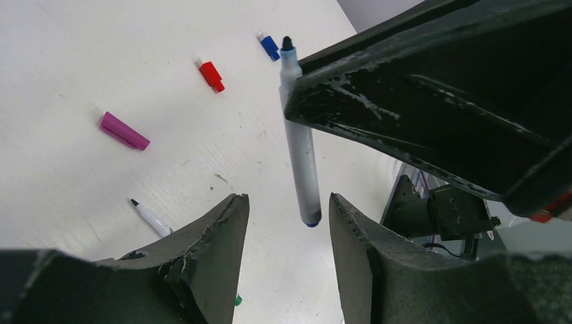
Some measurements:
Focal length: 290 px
Prompt: Making a collage where they overlap and the real depth order is kept, which of the white pen at [299, 133] or the magenta cap at [114, 126] goes behind?
[A] the white pen
[B] the magenta cap
Response: [B]

Prompt: Cropping steadily from the left border, which object starts losing pixels first: the magenta cap at [114, 126] or the white pen at [299, 133]?
[A] the magenta cap
[B] the white pen
Response: [A]

Prompt: Which would a lidar pulse from the camera bounce back from sooner: the magenta cap at [114, 126] or the white pen at [299, 133]?
[A] the white pen
[B] the magenta cap
Response: [A]

Prompt: Counting everything to the gripper's right as seen by the camera, is the magenta cap at [114, 126] one of the things counted?
[A] yes
[B] no
Response: [B]

